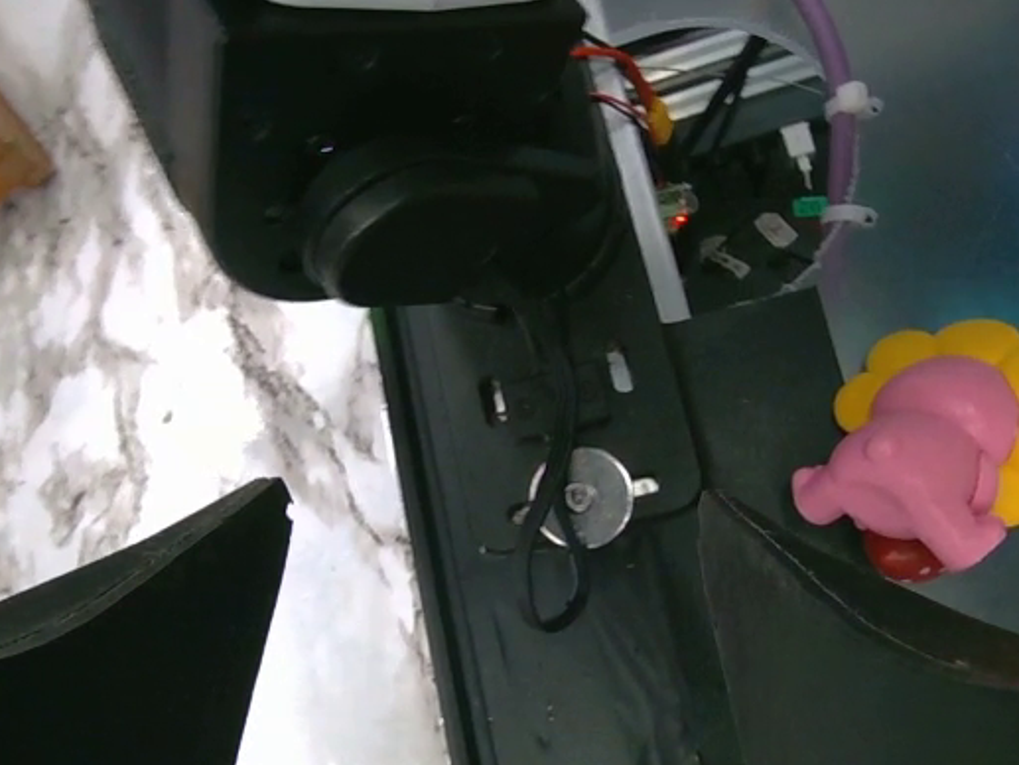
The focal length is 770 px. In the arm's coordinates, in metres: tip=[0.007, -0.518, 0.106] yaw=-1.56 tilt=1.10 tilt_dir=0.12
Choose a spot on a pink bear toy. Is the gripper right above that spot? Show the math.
Pink bear toy: pixel (915, 476)
Spot straight below the gripper: (563, 533)
Offset right in the image ≈ 0.087 m
Offset up in the image ≈ 0.009 m
Image right, in the arm's axes = (cos(yaw), sin(yaw)) = (cos(-1.56), sin(-1.56)) = (0.011, -1.000)
Image up, in the arm's axes = (-sin(yaw), cos(yaw)) = (1.000, 0.011)
Move = offset right × image right + offset up × image up = 0.087 × (0.011, -1.000) + 0.009 × (1.000, 0.011) = (0.010, -0.087) m
New position = tip + move = (0.007, -0.518) + (0.010, -0.087) = (0.017, -0.605) m
Distance to move = √(0.010² + (-0.087)²) = 0.088 m
Lined up (within 0.02 m)? 0.088 ≥ 0.02, so no
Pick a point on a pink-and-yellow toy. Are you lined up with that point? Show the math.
Pink-and-yellow toy: pixel (954, 420)
Spot straight below the gripper: (563, 533)
Offset right in the image ≈ 0.099 m
Offset up in the image ≈ 0.022 m
Image right, in the arm's axes = (cos(yaw), sin(yaw)) = (cos(-1.56), sin(-1.56)) = (0.011, -1.000)
Image up, in the arm's axes = (-sin(yaw), cos(yaw)) = (1.000, 0.011)
Move = offset right × image right + offset up × image up = 0.099 × (0.011, -1.000) + 0.022 × (1.000, 0.011) = (0.023, -0.099) m
New position = tip + move = (0.007, -0.518) + (0.023, -0.099) = (0.030, -0.617) m
Distance to move = √(0.023² + (-0.099)²) = 0.102 m
Lined up (within 0.02 m)? 0.102 ≥ 0.02, so no
